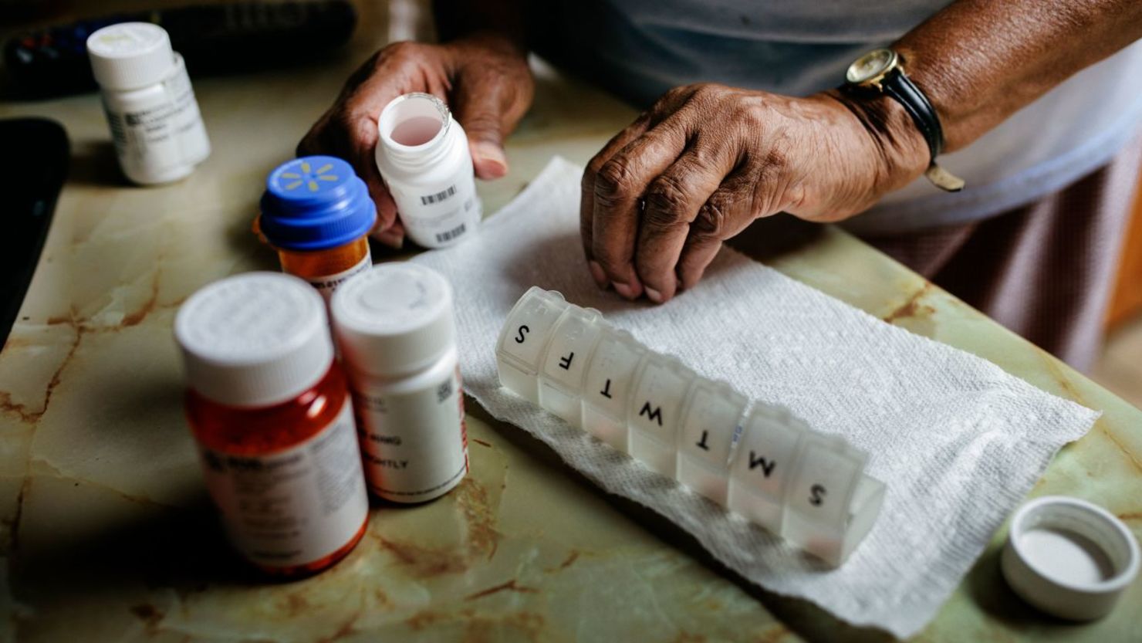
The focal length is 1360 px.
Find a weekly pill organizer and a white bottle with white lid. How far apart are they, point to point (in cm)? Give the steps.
Weekly pill organizer: pixel (687, 428), depth ≈ 43.9 cm
White bottle with white lid: pixel (403, 379), depth ≈ 40.5 cm
Difference across the image ≈ 9.0 cm
Depth difference = 43.9 - 40.5 = 3.4 cm
Distance = √(difference across the image² + depth difference²) = √(9.0² + 3.4²) = 9.6 cm
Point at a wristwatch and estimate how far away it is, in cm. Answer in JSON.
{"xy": [908, 96], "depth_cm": 53.7}
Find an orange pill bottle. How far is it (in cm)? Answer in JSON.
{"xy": [273, 423], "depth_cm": 38.2}
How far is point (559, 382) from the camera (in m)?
0.47
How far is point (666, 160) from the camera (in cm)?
51.6
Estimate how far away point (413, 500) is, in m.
0.45
